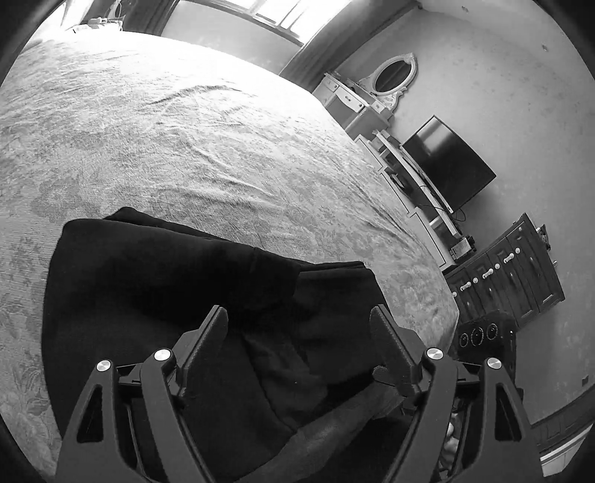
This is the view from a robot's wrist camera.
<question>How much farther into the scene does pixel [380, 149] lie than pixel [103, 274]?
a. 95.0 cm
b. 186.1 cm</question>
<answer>b</answer>
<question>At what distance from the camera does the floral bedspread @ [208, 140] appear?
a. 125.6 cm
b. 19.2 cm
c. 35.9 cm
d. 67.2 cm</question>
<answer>c</answer>
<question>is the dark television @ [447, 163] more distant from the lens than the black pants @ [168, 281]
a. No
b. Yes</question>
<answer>b</answer>
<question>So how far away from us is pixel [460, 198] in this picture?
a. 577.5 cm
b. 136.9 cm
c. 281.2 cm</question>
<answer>b</answer>
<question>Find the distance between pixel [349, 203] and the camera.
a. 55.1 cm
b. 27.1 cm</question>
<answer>a</answer>
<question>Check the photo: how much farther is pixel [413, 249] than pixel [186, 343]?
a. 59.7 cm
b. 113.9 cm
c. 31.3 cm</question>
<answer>a</answer>
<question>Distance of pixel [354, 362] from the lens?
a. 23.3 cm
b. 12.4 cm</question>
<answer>a</answer>
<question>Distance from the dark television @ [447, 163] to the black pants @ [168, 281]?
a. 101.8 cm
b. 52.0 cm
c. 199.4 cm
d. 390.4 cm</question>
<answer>c</answer>
